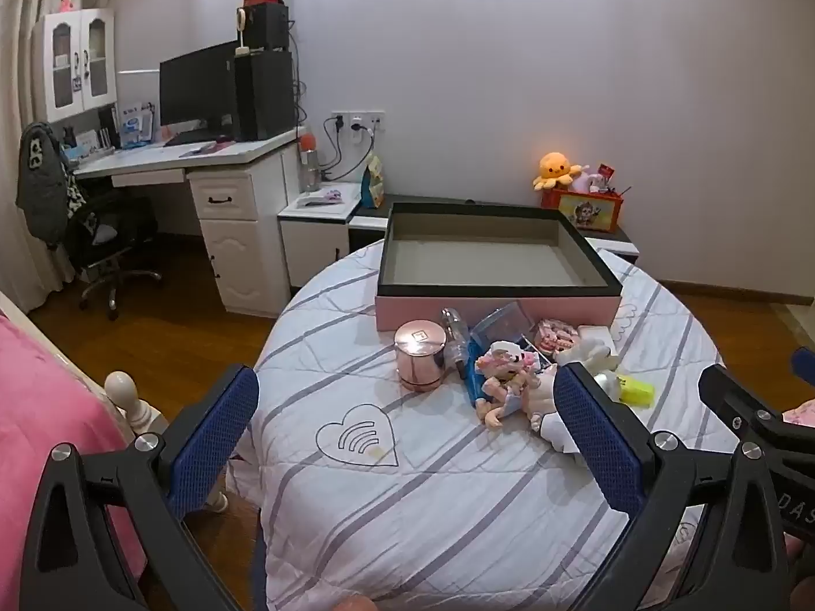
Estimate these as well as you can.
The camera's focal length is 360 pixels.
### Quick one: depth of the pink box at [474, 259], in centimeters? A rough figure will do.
Around 52 centimeters.

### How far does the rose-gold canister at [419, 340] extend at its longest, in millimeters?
66 millimeters end to end.

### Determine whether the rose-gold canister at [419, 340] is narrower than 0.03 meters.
no

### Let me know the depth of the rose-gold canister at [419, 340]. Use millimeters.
About 303 millimeters.

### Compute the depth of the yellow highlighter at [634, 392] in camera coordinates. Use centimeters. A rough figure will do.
About 28 centimeters from the camera.

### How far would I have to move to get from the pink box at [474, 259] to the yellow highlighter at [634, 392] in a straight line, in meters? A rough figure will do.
roughly 0.30 meters

